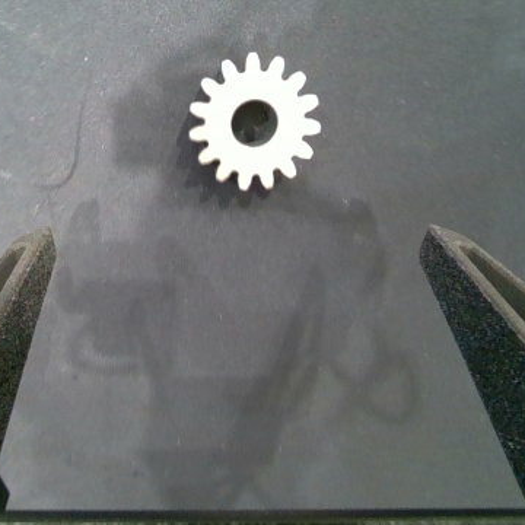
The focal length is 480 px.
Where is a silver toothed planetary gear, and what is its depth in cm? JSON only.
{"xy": [254, 130], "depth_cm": 17.6}
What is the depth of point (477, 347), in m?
0.099
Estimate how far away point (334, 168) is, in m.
0.181
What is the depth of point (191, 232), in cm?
18.9
